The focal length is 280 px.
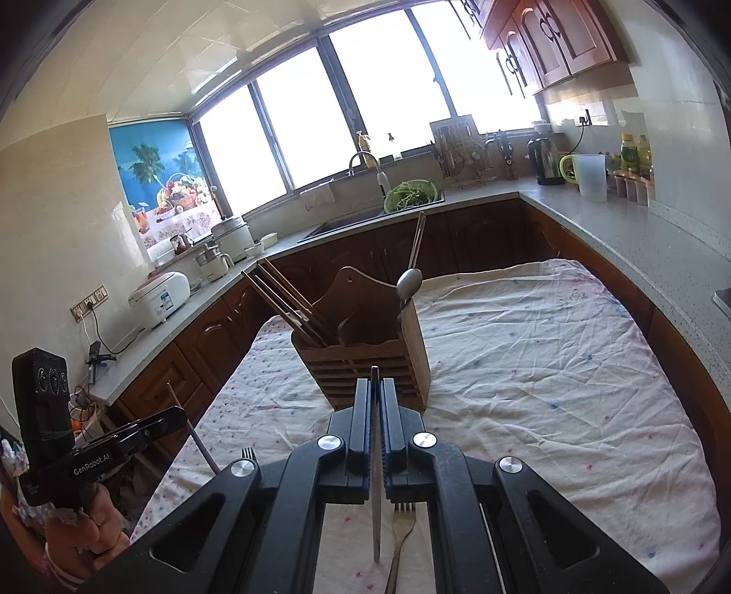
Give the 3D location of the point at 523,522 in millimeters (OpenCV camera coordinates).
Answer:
(35, 48, 44)

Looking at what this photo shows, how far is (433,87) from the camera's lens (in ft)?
4.548

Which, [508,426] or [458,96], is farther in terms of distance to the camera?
[458,96]

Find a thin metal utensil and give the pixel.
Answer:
(376, 494)

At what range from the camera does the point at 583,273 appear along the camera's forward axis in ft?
1.445

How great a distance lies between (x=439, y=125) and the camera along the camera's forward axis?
129.9 centimetres

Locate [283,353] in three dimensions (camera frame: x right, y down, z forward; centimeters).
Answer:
(-19.3, 8.7, 59.3)

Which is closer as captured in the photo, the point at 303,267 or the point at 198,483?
the point at 198,483

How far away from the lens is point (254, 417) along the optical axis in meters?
0.431

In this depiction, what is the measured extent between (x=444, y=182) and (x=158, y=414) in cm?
169.5

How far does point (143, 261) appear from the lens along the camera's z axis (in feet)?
4.181

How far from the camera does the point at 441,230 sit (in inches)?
47.87

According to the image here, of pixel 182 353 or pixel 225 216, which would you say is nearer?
pixel 182 353

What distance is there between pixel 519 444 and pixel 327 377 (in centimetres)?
25.3

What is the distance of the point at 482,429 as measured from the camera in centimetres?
28.8

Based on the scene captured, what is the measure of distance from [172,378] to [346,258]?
39.05 inches

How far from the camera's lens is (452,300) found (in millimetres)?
538

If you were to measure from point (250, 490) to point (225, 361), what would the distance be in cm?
133.2
